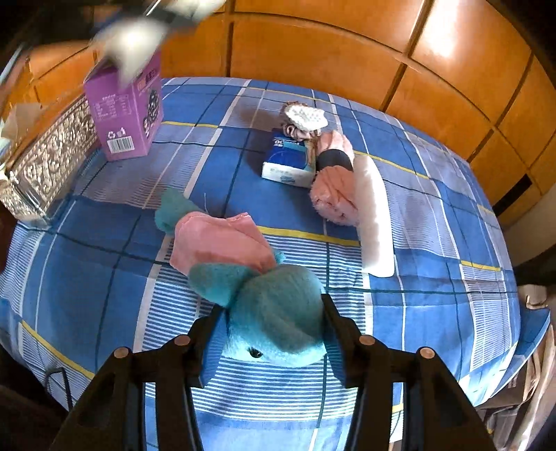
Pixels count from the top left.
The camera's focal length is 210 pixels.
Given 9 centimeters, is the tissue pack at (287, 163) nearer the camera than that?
nope

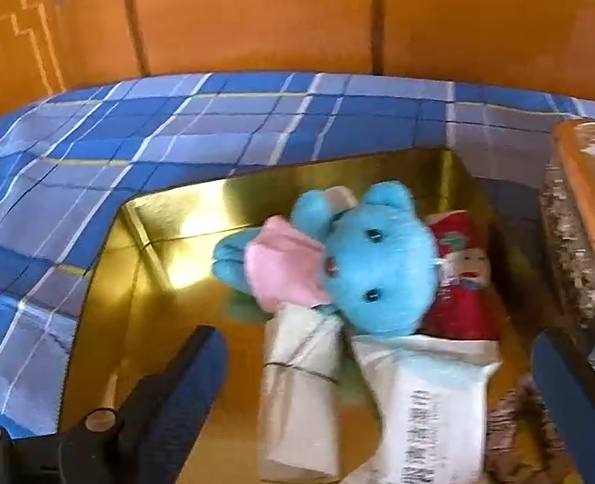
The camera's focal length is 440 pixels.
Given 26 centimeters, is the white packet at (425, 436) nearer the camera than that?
yep

